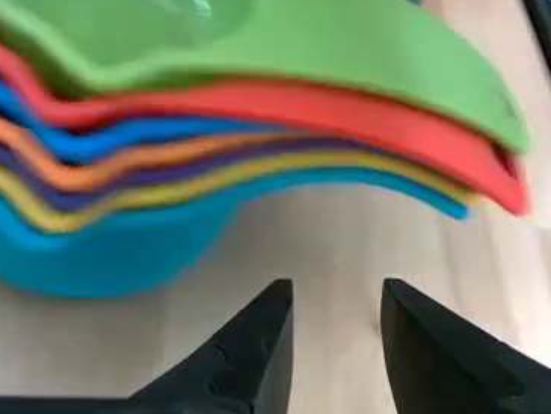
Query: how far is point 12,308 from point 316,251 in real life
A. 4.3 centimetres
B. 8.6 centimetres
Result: B. 8.6 centimetres
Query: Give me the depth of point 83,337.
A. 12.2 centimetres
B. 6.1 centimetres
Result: A. 12.2 centimetres
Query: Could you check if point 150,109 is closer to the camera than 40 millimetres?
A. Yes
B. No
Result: B. No
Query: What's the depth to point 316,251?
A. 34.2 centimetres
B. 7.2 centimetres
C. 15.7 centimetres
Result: C. 15.7 centimetres
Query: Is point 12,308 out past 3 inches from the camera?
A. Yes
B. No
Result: A. Yes
